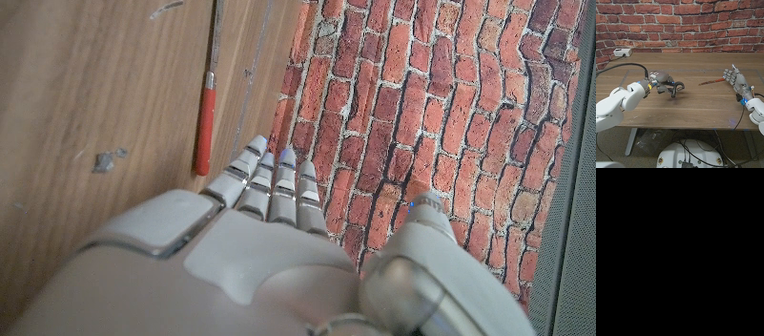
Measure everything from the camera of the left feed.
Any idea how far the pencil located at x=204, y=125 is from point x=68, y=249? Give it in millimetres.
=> 136 millimetres
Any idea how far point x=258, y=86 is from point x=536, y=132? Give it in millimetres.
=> 768 millimetres
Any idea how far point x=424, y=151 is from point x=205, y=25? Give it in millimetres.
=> 580 millimetres
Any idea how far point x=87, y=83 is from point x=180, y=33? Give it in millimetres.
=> 84 millimetres
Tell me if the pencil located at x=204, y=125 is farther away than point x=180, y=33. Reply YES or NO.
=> YES
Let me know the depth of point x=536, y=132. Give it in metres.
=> 0.586 metres
